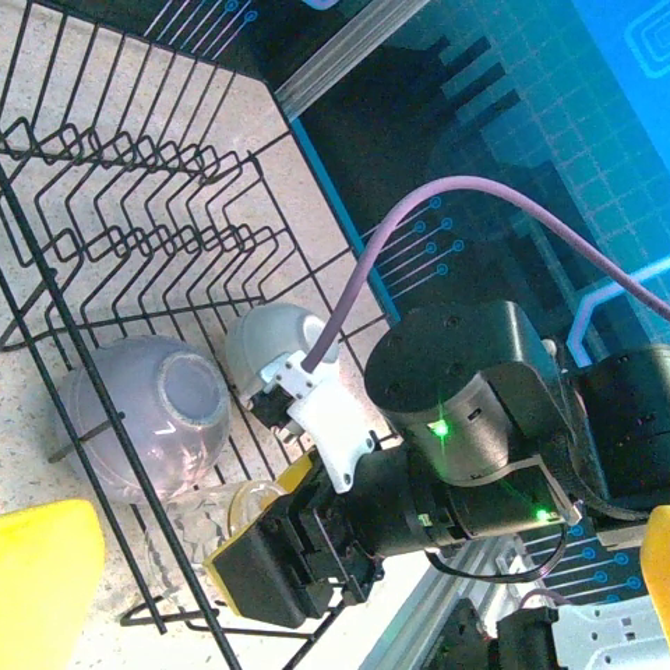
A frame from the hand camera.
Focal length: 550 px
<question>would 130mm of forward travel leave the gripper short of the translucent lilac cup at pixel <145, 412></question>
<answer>Yep</answer>
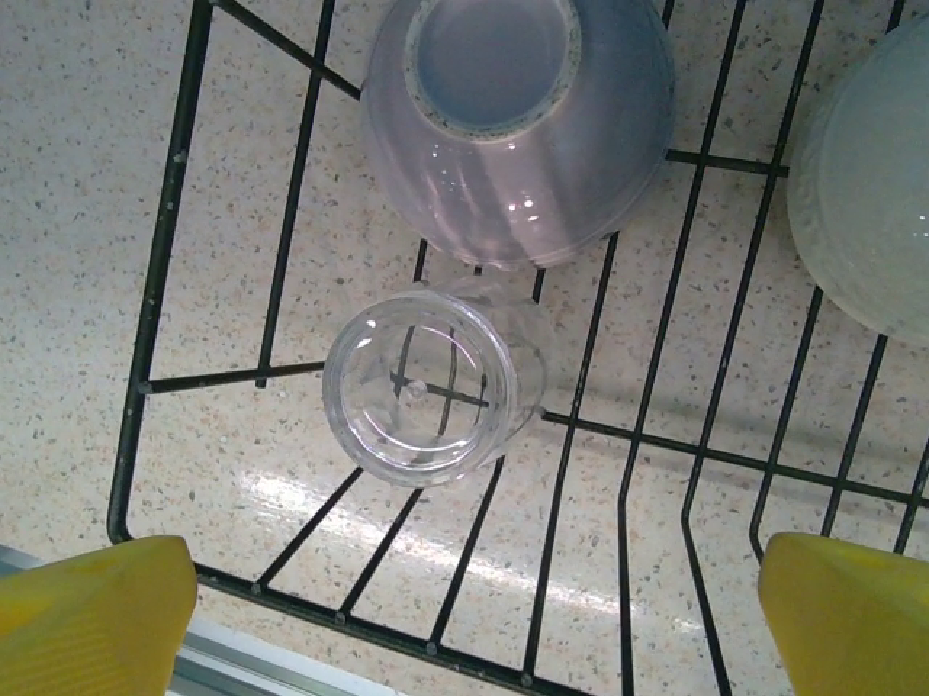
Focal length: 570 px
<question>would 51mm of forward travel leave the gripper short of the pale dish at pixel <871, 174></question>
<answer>Yep</answer>
